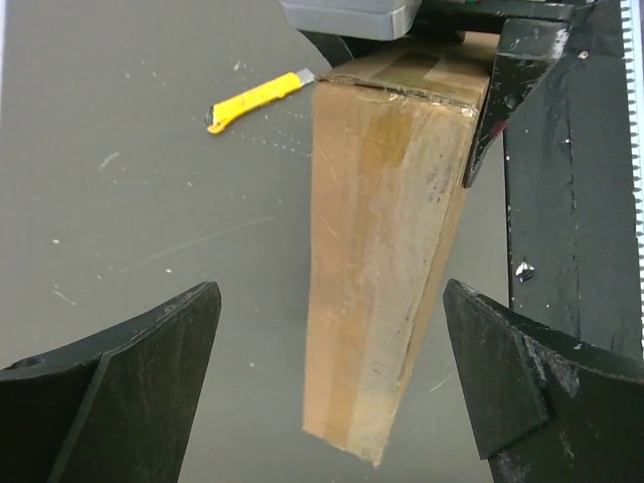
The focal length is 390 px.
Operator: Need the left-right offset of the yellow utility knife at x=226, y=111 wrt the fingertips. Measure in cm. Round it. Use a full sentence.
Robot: Relative to the jaws, the side-to-side position of the yellow utility knife at x=226, y=111 is 13 centimeters left.
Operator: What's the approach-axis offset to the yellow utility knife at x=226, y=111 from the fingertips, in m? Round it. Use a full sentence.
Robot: The forward distance from the fingertips along the gripper's axis to the yellow utility knife at x=226, y=111 is 0.36 meters.
